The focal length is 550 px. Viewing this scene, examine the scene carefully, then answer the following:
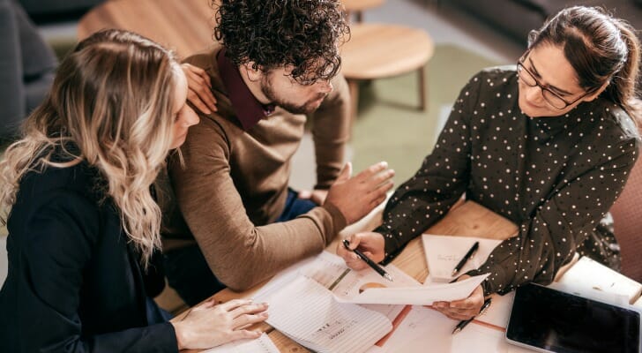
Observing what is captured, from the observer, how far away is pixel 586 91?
1.19 metres

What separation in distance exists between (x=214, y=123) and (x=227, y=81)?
0.12m

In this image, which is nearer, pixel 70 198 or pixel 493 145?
pixel 70 198

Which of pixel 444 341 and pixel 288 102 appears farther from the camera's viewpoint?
pixel 288 102

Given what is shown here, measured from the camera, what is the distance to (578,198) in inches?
49.5

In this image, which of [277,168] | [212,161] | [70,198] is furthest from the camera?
[277,168]

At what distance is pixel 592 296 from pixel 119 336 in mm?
981

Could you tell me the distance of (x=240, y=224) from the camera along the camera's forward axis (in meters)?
1.22

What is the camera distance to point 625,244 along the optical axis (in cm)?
163

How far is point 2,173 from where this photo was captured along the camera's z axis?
41.9 inches

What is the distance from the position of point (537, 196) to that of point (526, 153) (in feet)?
0.36

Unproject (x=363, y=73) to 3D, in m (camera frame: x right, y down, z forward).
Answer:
(0.21, -0.51, 2.76)

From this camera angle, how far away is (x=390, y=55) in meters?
2.92

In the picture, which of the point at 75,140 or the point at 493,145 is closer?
the point at 75,140

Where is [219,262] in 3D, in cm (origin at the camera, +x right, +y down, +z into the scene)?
(-22, 19, 121)

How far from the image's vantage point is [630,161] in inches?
48.4

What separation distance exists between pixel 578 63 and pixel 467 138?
350 millimetres

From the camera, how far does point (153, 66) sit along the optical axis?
1002mm

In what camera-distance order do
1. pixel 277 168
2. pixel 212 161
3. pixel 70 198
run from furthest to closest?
pixel 277 168 → pixel 212 161 → pixel 70 198

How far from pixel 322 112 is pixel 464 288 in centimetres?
85

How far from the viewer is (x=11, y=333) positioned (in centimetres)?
113

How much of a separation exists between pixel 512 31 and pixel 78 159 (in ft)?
10.7

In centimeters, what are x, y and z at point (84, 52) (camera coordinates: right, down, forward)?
(-42, -22, 99)
